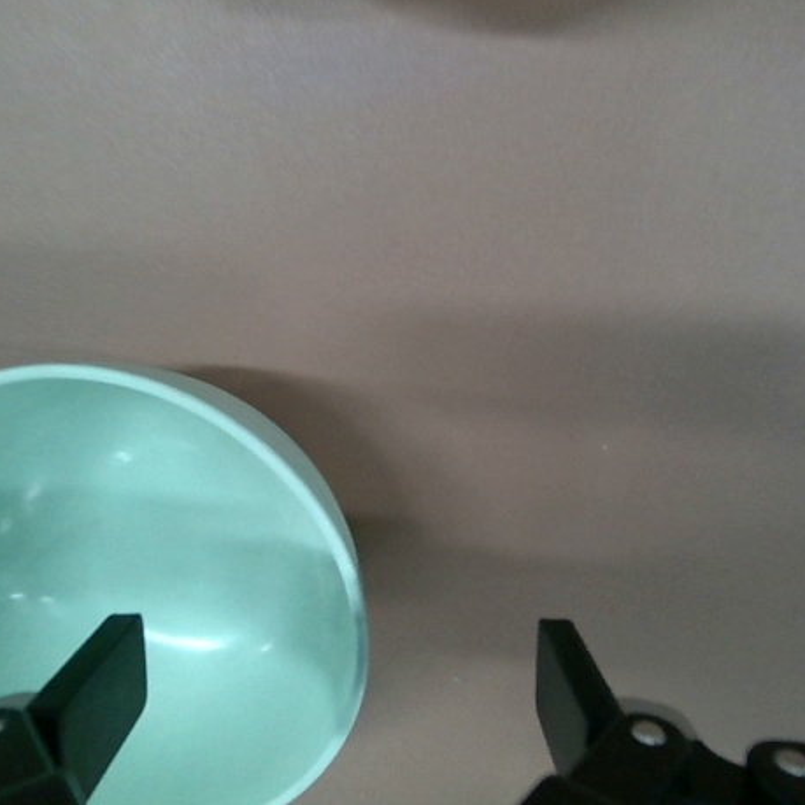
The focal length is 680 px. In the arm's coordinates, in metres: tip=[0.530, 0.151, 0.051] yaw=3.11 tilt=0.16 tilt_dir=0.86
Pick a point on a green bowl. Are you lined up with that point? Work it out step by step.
Green bowl: pixel (46, 498)
Going straight down, the gripper lands at: (347, 632)
Offset right in the picture: about -0.096 m
Offset up in the picture: about 0.018 m
Picture right, in the arm's axes = (cos(yaw), sin(yaw)) = (cos(3.11), sin(3.11)) = (-1.000, 0.032)
Picture up, in the arm's axes = (-sin(yaw), cos(yaw)) = (-0.032, -1.000)
Move = offset right * picture right + offset up * picture up = -0.096 * (-1.000, 0.032) + 0.018 * (-0.032, -1.000) = (0.095, -0.021) m
New position = tip + move = (0.530, 0.151) + (0.095, -0.021) = (0.625, 0.130) m
Length of the move = sqrt(0.095^2 + (-0.021)^2) = 0.097 m
Lined up (within 0.02 m)? 0.097 >= 0.02, so no
